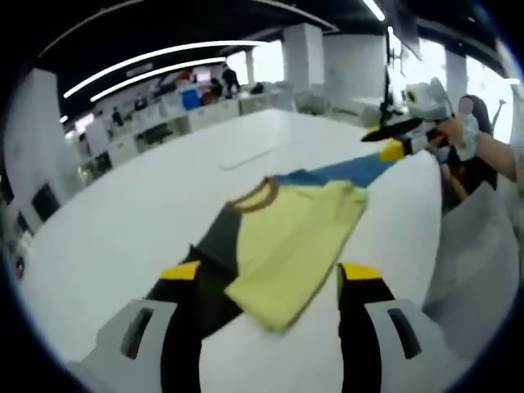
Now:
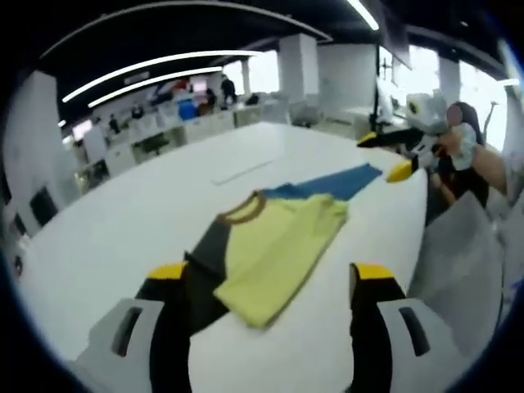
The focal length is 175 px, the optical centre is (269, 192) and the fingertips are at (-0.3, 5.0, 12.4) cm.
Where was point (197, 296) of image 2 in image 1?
[208, 296]
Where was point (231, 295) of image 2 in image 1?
[244, 294]
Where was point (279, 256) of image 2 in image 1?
[297, 248]
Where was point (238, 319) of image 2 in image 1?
[254, 321]
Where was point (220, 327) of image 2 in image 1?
[234, 330]
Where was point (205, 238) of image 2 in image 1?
[213, 229]
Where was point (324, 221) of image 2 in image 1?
[345, 209]
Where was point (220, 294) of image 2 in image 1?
[232, 292]
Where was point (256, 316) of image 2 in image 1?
[274, 317]
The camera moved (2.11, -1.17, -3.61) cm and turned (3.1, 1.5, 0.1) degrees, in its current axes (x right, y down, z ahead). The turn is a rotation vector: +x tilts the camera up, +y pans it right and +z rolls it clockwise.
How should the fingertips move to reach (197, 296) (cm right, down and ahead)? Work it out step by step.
In image 1: (208, 296)
Lens distortion: too large to triangulate
Estimated depth: about 23.6 cm
Right of the camera: about -11.9 cm
Down from the camera: about 17.5 cm
From the fingertips = (right, down, depth) - fingertips = (-11.9, 17.5, 23.6) - (-0.3, 5.0, 12.4) = (-11.6, 12.5, 11.2) cm
Between the fingers? no
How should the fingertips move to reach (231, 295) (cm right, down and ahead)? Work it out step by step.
In image 1: (244, 294)
Lens distortion: too large to triangulate
Estimated depth: about 23.5 cm
Right of the camera: about -5.9 cm
Down from the camera: about 16.3 cm
From the fingertips = (right, down, depth) - fingertips = (-5.9, 16.3, 23.5) - (-0.3, 5.0, 12.4) = (-5.6, 11.3, 11.1) cm
Between the fingers? no
